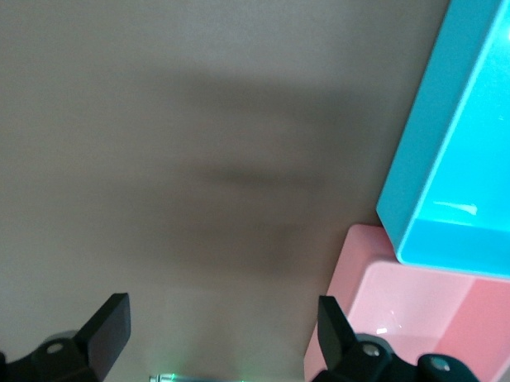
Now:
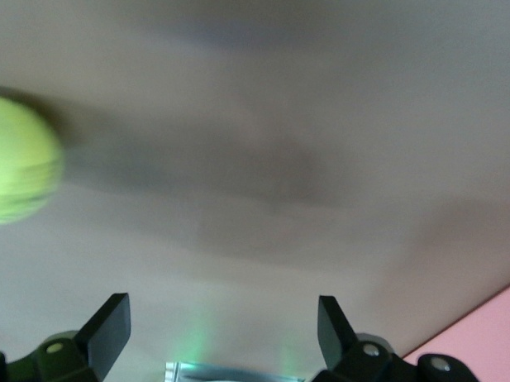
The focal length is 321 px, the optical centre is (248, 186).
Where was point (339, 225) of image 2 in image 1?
[230, 245]
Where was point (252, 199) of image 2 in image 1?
[187, 235]
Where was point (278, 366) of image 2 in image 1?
[230, 370]
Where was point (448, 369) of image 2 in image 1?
on the gripper
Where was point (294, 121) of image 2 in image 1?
[197, 197]
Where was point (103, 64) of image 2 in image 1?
[123, 181]
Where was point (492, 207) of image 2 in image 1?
[294, 228]
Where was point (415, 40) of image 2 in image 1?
[230, 165]
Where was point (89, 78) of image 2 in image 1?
[117, 187]
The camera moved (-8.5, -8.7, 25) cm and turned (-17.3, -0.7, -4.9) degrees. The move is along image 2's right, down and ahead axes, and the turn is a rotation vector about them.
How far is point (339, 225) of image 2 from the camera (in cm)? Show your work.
In image 1: (230, 245)
Lens distortion: small
Without the rotation = (230, 245) rotated by (17.3, 0.7, 4.9) degrees = (233, 146)
Disparity in x = 233 - 339 = -106 px
Pixels from centre = 233 - 248 = -15 px
Depth = (focal length * move right - pixels from centre * move ahead) / disparity = (321 * (-8.5) - (-15) * 25) / (-106) = (-2728.5 - (-375)) / (-106) = -2353.5 / (-106) = 22.2 cm
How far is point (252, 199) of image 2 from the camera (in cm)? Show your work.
In image 1: (187, 235)
Lens distortion: small
Without the rotation = (187, 235) rotated by (17.3, 0.7, 4.9) degrees = (191, 132)
Disparity in y = 132 - 199 = -67 px
Pixels from centre = 132 - 186 = -54 px
Depth = (focal length * move down - pixels from centre * move ahead) / disparity = (321 * (-8.7) - (-54) * 25) / (-67) = (-2792.7 - (-1350)) / (-67) = -1442.7 / (-67) = 21.5 cm
